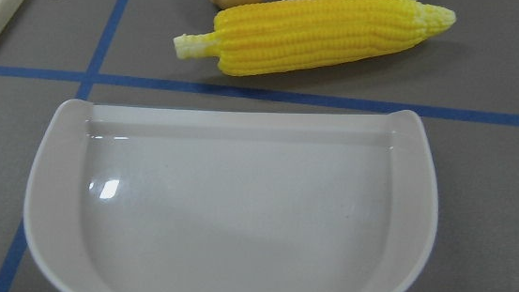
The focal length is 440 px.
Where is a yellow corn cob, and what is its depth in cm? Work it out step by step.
Pixel: (304, 34)
Endpoints: (175, 48), (454, 16)
Size in pixels = sqrt((454 - 175)^2 + (48 - 16)^2) = 281 px
Physical size ≈ 20.9 cm
Distance from the camera = focal length * physical size / size in pixels = 440 * 20.9 / 281 = 32.7 cm
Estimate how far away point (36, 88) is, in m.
0.342
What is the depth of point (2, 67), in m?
0.357
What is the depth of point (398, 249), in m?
0.248
